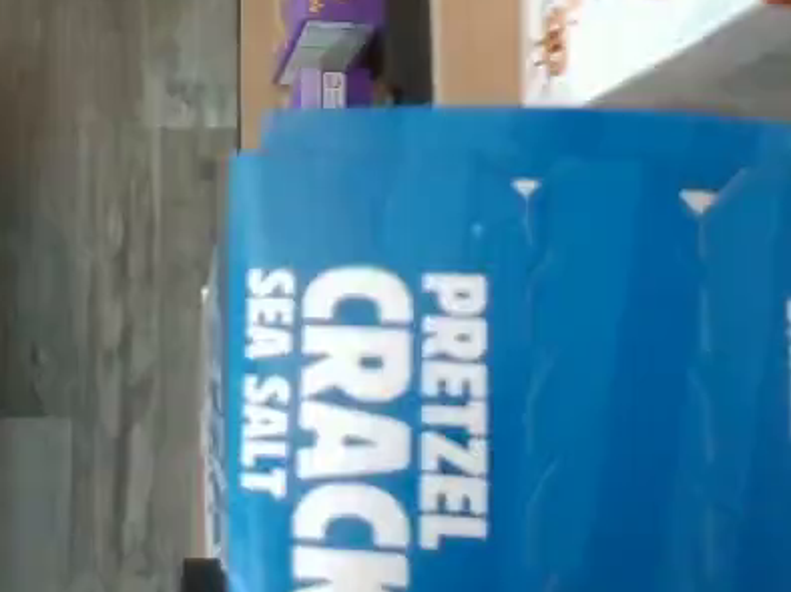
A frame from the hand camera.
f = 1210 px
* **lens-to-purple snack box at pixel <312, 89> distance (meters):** 0.807
